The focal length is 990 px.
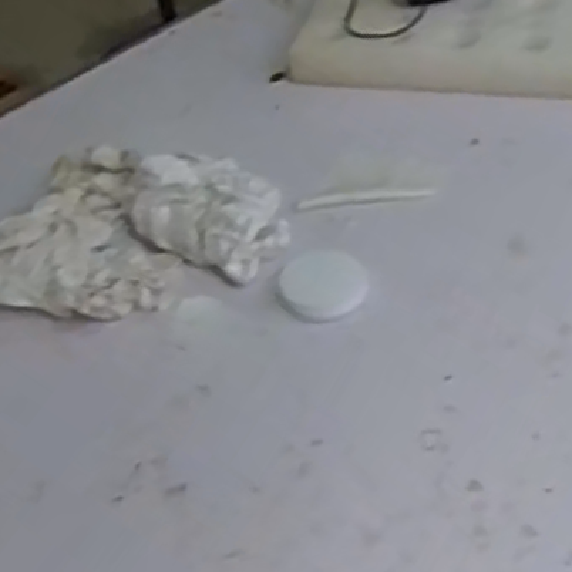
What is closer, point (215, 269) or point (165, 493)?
point (165, 493)

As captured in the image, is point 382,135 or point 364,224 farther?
point 382,135

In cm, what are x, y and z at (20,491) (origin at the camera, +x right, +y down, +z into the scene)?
(-16.0, 12.4, 61.9)

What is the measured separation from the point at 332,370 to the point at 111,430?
5.69 inches

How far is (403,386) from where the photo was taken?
2.069ft

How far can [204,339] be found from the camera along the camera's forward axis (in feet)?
2.24

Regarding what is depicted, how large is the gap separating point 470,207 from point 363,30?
253 mm

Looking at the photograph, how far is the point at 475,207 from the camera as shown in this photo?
0.75m

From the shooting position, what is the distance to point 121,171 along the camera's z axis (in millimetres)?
779

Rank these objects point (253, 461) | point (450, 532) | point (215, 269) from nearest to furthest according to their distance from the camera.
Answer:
point (450, 532)
point (253, 461)
point (215, 269)

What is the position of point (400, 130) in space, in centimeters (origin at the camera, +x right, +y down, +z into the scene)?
(9.8, -13.4, 84.3)

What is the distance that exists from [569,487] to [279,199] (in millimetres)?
327

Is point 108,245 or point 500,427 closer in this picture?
point 500,427

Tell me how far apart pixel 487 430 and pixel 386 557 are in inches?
4.06

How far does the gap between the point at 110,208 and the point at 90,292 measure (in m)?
0.10

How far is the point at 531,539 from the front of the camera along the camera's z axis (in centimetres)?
53.8

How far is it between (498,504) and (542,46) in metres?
0.47

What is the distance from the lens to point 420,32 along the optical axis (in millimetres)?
899

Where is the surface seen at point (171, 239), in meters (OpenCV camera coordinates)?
(-0.084, -0.035, 0.739)

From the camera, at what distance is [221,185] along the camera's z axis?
0.76m

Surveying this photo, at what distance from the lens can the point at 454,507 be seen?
0.56 meters

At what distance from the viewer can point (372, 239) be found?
735mm

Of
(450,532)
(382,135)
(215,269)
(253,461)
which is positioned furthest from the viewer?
(382,135)
